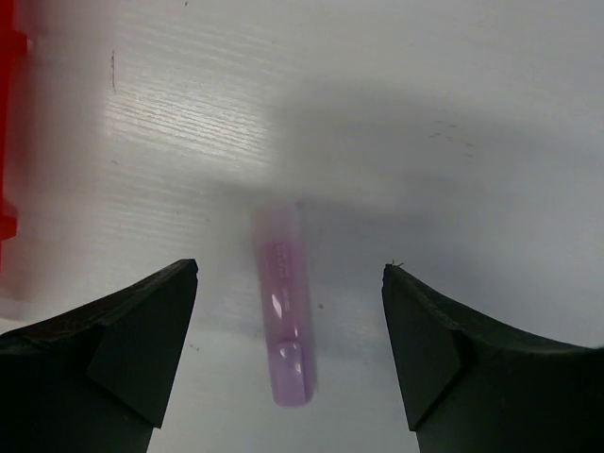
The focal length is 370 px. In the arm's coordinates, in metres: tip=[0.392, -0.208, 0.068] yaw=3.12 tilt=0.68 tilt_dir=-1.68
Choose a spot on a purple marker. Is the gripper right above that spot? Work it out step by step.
Purple marker: pixel (277, 236)
Going straight down, the gripper lands at: (284, 244)
Gap right in the picture ≈ -0.004 m
Gap up in the picture ≈ 0.004 m
Picture right, in the arm's axes = (cos(yaw), sin(yaw)) = (cos(3.12), sin(3.12)) = (-1.000, 0.022)
Picture up, in the arm's axes = (-sin(yaw), cos(yaw)) = (-0.022, -1.000)
Move = gap right × picture right + gap up × picture up = -0.004 × (-1.000, 0.022) + 0.004 × (-0.022, -1.000) = (0.004, -0.004) m
Goal = tip + move = (0.392, -0.208) + (0.004, -0.004) = (0.396, -0.212) m
Distance to move = √(0.004² + (-0.004)²) = 0.006 m
Lined up (within 0.02 m)? 0.006 < 0.02, so yes
